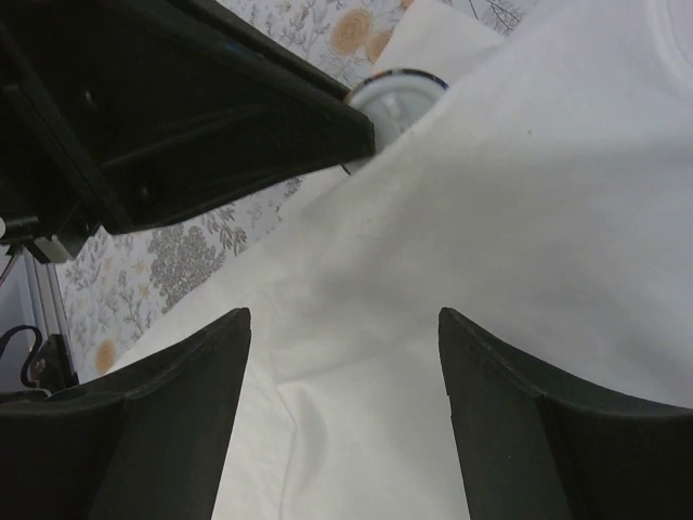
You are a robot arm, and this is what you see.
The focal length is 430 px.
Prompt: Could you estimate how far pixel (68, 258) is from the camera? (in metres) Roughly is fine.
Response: Pixel (68, 258) sits about 0.12 metres away.

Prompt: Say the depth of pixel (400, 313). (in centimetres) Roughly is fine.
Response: The depth is 26 centimetres.

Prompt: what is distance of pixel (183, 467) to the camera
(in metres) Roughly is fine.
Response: Pixel (183, 467) sits about 0.09 metres away.

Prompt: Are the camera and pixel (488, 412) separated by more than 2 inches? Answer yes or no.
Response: yes

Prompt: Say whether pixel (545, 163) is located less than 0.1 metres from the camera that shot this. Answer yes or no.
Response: no

